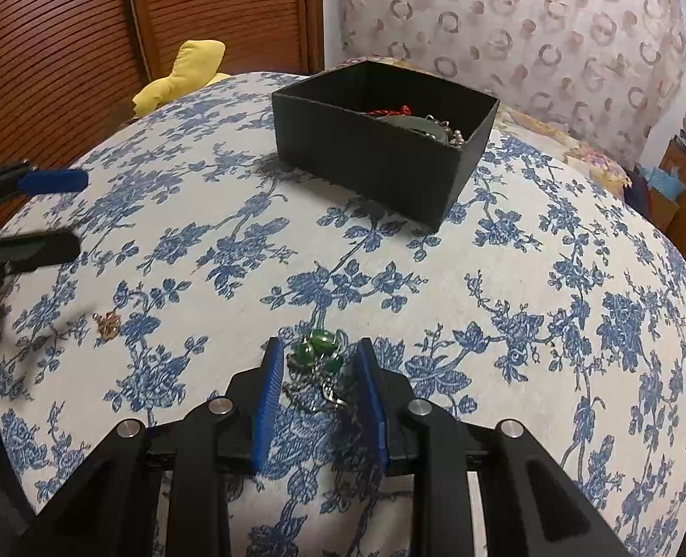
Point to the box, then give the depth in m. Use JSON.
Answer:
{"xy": [381, 135], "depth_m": 0.153}

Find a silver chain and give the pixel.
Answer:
(318, 353)

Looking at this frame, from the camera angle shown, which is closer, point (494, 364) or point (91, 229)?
point (494, 364)

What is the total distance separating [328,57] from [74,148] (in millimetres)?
1927

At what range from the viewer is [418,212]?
17.8cm

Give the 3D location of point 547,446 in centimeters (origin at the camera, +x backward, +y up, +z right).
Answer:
(-10.3, -7.7, 9.6)

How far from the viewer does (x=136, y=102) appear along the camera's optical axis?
0.42 m

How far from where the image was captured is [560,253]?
0.17m

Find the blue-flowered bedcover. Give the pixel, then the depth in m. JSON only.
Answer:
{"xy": [496, 255], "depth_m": 0.170}

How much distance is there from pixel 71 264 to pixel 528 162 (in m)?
0.40

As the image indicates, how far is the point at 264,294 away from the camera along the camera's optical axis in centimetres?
15.0

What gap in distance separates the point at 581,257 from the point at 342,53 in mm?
2359

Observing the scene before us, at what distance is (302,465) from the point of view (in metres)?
0.10

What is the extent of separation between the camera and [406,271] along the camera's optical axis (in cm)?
16.1

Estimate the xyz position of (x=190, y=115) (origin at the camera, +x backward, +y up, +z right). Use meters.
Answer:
(-0.289, 0.190, -0.174)

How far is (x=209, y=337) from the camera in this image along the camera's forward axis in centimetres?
13.4

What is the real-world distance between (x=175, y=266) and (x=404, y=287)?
12.7 cm

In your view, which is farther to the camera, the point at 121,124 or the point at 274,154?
the point at 121,124

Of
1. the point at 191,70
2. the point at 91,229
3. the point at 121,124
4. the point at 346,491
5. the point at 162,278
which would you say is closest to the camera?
the point at 346,491

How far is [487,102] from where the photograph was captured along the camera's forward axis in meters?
0.20
